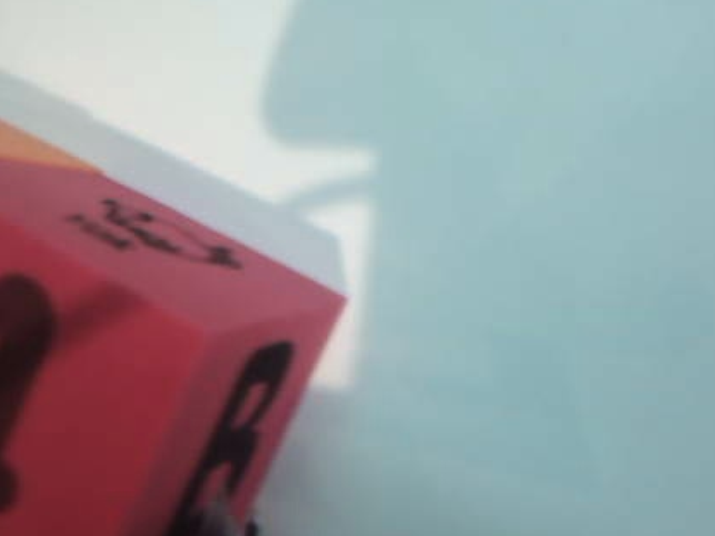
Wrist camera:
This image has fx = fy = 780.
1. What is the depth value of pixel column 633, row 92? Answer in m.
about 0.111 meters
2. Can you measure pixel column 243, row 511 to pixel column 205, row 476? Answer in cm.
about 3.0 centimeters
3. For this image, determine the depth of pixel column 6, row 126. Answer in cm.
about 13.5 centimeters
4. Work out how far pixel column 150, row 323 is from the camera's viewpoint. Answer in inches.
about 3.0 inches
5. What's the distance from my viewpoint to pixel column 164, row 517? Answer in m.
about 0.086 meters
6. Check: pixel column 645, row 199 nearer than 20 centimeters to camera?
yes
